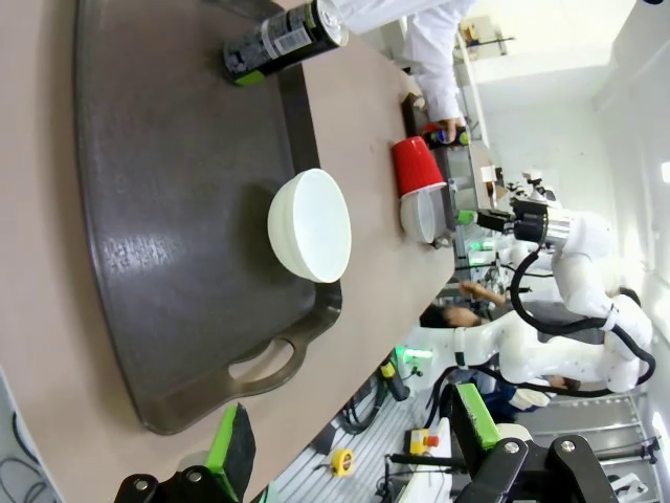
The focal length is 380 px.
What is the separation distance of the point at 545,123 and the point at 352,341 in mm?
4722

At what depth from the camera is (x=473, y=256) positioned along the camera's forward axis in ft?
8.952

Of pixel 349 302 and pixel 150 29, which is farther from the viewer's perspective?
pixel 349 302

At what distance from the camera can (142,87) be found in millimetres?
247

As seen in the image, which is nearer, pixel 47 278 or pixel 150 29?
pixel 47 278

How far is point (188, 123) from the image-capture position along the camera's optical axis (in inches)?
11.41

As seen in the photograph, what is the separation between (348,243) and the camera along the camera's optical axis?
418mm

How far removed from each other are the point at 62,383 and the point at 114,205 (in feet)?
0.400

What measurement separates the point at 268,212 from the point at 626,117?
15.068ft

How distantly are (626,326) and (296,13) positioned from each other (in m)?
0.828

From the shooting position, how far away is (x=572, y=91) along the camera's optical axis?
3.632 m

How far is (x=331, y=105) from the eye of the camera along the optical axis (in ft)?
1.738

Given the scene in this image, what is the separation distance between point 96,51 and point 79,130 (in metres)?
0.066

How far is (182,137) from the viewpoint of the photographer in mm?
283

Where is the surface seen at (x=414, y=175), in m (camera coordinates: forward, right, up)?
(0.721, 0.155, 0.160)

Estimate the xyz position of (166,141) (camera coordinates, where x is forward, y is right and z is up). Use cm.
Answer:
(27.0, -13.2, 9.1)

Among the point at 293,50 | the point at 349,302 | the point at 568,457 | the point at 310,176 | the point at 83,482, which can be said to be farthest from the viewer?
the point at 349,302

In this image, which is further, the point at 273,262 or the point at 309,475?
the point at 309,475

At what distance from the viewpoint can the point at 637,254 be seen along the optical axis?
11.398 feet

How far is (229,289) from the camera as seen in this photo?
0.323 metres

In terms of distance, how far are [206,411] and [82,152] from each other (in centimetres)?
20.1

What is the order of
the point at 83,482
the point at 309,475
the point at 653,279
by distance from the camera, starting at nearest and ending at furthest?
the point at 83,482 < the point at 309,475 < the point at 653,279

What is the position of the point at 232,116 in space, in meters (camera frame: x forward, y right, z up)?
(0.340, -0.098, 0.135)
